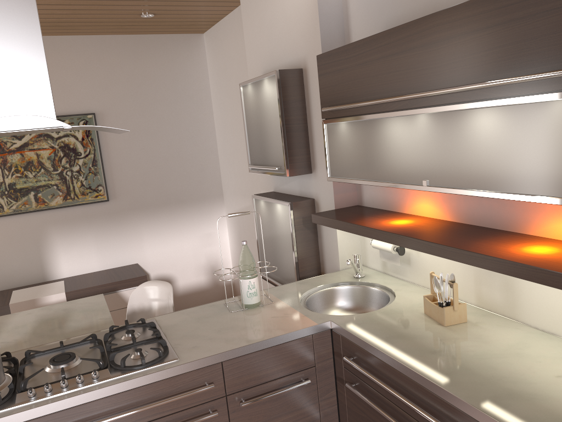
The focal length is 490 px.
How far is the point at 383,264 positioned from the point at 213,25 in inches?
114

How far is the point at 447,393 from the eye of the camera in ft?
4.78

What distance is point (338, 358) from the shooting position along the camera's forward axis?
2056 millimetres

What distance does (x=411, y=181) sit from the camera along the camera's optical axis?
183 cm

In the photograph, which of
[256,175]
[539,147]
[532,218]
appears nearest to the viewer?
[539,147]

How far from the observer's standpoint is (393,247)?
2.38 meters

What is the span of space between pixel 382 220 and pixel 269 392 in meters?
0.92

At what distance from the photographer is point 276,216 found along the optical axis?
3.03 meters

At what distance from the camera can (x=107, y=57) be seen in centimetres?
436

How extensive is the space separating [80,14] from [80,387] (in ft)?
9.54

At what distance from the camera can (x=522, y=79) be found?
130cm

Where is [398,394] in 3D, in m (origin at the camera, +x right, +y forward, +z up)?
(0.40, 1.64, -0.62)

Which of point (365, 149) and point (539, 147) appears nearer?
point (539, 147)

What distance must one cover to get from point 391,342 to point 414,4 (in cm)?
142

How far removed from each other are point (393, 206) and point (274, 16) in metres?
1.41

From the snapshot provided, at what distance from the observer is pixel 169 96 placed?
4.63 meters

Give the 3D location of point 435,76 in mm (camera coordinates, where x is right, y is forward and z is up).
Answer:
(517, 1628, 451)

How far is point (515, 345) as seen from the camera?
169cm

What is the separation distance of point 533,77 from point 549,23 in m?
0.13

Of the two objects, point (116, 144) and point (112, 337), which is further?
point (116, 144)

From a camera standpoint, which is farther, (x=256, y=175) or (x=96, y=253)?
(x=96, y=253)

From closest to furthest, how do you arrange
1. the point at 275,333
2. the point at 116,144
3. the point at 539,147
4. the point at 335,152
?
the point at 539,147 → the point at 275,333 → the point at 335,152 → the point at 116,144

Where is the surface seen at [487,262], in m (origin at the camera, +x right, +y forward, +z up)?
(0.67, 1.57, -0.17)
